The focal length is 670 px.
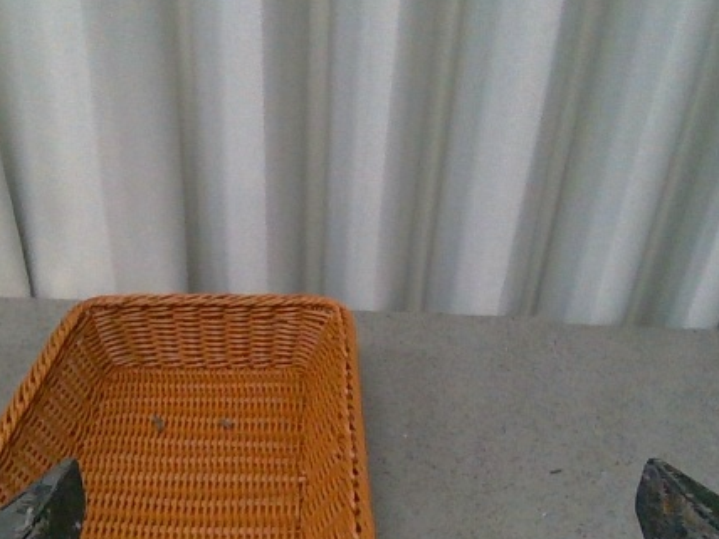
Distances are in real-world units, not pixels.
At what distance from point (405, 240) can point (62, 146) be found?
0.359 meters

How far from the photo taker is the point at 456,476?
50.1 cm

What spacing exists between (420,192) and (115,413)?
37.7 cm

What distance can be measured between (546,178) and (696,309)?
0.710 ft

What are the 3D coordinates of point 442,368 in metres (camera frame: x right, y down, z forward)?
(0.078, 0.094, 0.637)

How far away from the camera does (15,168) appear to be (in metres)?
0.664

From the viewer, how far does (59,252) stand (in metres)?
0.697

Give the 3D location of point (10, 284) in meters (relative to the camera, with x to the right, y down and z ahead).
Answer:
(-0.384, 0.015, 0.704)

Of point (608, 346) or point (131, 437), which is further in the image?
point (608, 346)

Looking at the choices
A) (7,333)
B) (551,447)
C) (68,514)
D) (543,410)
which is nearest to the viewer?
(68,514)

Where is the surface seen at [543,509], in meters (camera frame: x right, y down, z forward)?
(0.130, 0.170, 0.475)

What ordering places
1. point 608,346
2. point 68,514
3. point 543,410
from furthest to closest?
point 608,346 → point 543,410 → point 68,514

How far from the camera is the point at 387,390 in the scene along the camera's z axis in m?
0.597

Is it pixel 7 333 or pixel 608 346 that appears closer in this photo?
pixel 7 333

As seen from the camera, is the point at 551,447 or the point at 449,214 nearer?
the point at 551,447

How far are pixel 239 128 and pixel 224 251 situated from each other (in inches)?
5.32

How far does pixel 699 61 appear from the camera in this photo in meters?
0.630

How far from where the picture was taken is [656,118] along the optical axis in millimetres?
644

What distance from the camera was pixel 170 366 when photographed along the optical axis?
0.583 m

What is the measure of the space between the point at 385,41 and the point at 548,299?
33.4cm

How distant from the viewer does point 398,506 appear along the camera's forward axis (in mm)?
467

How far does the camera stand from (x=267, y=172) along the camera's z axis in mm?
656

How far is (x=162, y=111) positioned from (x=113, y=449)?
12.79 inches
